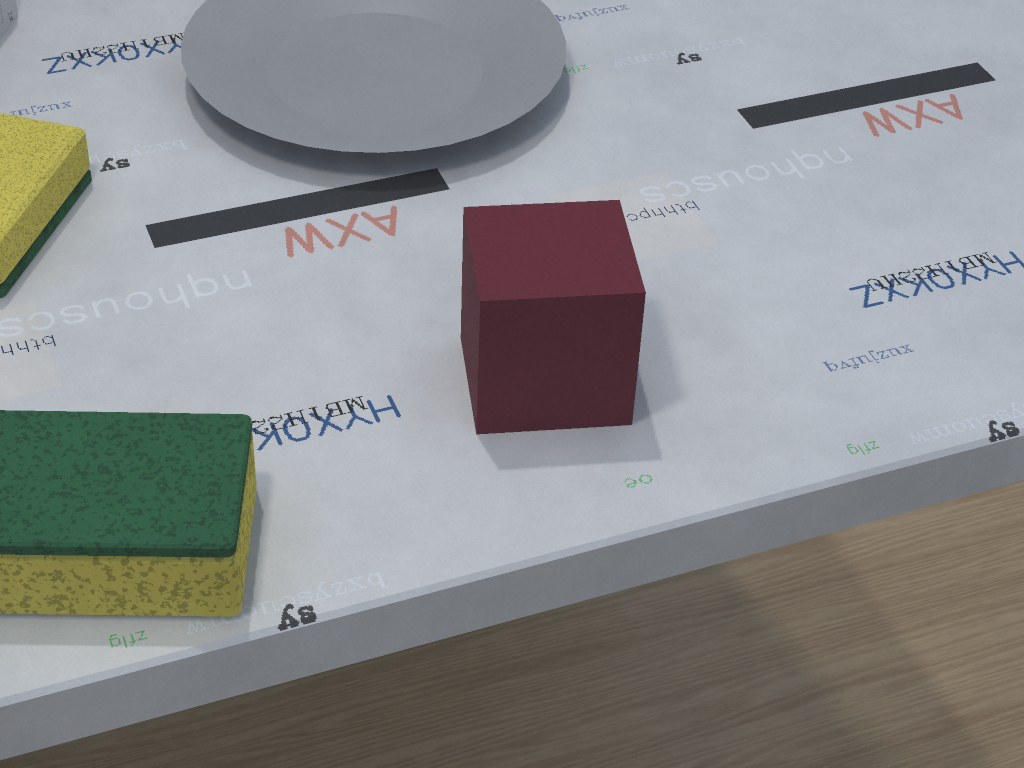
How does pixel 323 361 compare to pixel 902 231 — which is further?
pixel 902 231

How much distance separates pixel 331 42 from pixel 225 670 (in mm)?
375

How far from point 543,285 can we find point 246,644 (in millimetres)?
164

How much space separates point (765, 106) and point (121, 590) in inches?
16.14

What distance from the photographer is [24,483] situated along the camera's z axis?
0.633 metres

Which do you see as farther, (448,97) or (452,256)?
(448,97)

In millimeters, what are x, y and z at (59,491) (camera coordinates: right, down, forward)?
(-151, 36, 630)

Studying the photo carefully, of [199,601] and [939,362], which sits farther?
[939,362]

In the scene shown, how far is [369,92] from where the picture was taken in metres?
0.876

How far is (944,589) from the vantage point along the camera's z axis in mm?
1669

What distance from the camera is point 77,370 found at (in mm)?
730

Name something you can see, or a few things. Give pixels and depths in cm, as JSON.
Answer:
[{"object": "plate", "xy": [373, 68], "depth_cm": 89.2}]

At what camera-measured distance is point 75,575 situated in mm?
622

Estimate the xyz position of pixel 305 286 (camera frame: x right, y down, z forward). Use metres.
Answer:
(-0.084, -0.040, 0.774)

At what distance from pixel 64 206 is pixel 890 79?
39.3 cm

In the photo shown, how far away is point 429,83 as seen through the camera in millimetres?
884

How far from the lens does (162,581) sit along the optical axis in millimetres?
624

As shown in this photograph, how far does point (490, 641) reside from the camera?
5.270 ft
